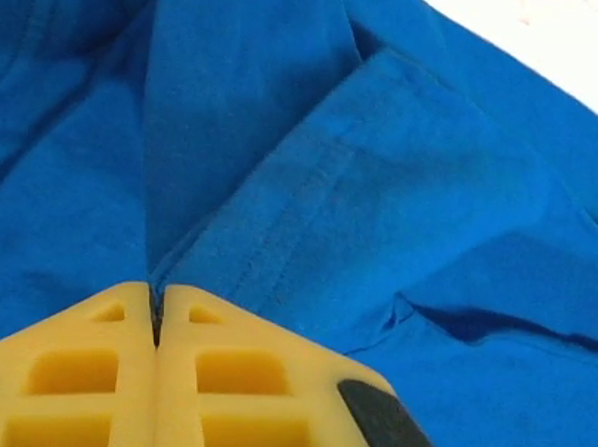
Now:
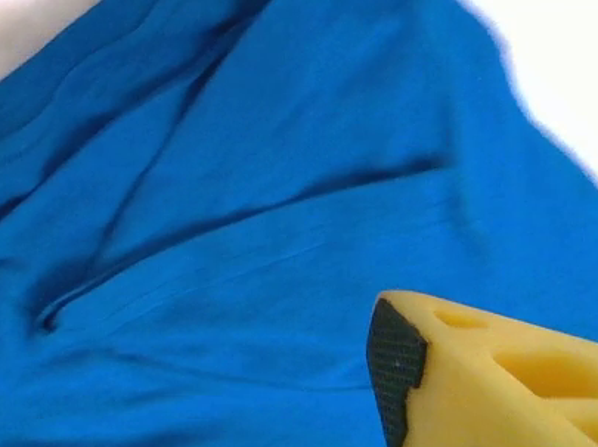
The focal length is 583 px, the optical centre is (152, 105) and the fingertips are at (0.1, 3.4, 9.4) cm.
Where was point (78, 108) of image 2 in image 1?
out of view
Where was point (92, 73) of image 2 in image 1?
out of view
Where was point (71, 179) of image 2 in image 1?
out of view
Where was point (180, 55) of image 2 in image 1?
[73, 76]
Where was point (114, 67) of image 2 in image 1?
[6, 105]
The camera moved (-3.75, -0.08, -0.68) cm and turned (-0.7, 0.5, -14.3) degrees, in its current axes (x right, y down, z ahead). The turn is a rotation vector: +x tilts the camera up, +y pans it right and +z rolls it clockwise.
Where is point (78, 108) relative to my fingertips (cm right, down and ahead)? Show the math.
In image 1: out of view, so can't triangulate
Depth by eye ~ 20.5 cm
Right of the camera = (x - centre x) * depth / focal length = (78 - 152) * 20.5 / 583 = -2.6 cm
Down from the camera = (y - centre y) * depth / focal length = (108 - 105) * 20.5 / 583 = 0.1 cm
Offset = (right, down, depth) - fingertips = (-2.6, 0.1, 20.5) - (0.1, 3.4, 9.4) = (-2.7, -3.3, 11.1) cm
Between the fingers? no
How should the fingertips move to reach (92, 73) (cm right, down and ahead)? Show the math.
In image 1: out of view, so can't triangulate
Depth by eye ~ 20.5 cm
Right of the camera = (x - centre x) * depth / focal length = (92 - 152) * 20.5 / 583 = -2.1 cm
Down from the camera = (y - centre y) * depth / focal length = (73 - 105) * 20.5 / 583 = -1.1 cm
Offset = (right, down, depth) - fingertips = (-2.1, -1.1, 20.5) - (0.1, 3.4, 9.4) = (-2.2, -4.5, 11.1) cm
Between the fingers? no
